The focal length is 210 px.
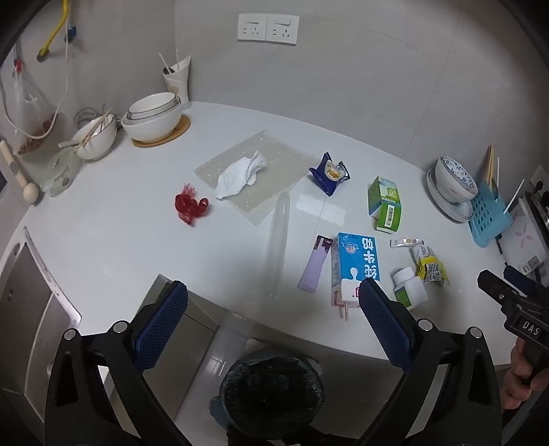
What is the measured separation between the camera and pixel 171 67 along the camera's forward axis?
0.50m

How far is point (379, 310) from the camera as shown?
81 mm

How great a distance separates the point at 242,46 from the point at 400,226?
62.7 centimetres

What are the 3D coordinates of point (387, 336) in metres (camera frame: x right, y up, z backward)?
(0.049, -0.047, -0.070)

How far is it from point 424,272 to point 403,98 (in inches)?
17.08

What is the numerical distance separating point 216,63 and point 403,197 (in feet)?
2.17

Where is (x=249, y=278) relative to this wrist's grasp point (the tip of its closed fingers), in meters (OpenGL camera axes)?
(-0.034, -0.043, -0.173)

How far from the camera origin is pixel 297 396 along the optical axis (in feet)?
1.70

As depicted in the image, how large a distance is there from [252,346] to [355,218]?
661 mm

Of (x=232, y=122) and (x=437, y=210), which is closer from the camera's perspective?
(x=437, y=210)

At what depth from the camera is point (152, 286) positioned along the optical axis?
0.28 metres

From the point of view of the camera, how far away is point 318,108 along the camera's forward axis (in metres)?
0.53

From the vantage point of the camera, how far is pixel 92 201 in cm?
35.7

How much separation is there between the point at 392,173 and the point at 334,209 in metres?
0.25

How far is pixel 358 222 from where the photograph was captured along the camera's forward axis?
15.06 inches

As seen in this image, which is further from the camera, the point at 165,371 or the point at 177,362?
the point at 177,362

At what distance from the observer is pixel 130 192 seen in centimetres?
38.0

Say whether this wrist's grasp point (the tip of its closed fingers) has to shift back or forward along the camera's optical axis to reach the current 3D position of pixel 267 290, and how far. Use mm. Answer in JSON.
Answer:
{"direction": "forward", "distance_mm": 165}

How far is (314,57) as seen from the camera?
0.41 m

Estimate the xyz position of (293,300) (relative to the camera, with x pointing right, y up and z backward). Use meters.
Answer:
(0.031, -0.108, -0.290)

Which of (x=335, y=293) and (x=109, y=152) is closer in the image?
(x=335, y=293)

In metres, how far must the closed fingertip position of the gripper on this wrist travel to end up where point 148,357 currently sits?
0.09

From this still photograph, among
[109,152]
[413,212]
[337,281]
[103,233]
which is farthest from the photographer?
[109,152]

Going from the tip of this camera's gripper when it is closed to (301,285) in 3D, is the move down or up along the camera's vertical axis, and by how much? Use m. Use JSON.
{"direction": "down", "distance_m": 0.054}

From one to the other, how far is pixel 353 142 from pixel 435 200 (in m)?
0.29

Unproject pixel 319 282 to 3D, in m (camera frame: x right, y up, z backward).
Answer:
(0.072, -0.086, -0.309)

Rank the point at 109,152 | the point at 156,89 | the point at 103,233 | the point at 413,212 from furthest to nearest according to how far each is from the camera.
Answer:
the point at 156,89 → the point at 109,152 → the point at 413,212 → the point at 103,233
